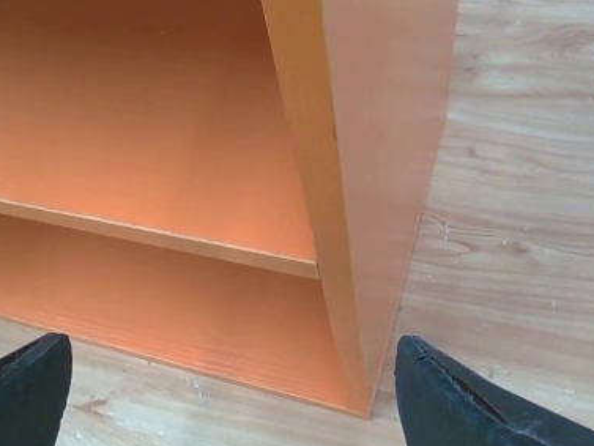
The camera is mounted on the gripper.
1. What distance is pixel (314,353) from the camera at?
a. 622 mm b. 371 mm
b
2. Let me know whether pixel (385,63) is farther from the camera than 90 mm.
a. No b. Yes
b
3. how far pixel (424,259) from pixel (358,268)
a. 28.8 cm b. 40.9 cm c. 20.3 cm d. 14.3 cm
c
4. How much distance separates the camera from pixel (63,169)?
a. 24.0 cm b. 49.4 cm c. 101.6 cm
a
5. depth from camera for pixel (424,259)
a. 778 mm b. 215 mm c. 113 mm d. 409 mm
d
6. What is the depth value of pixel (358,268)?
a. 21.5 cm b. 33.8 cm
a
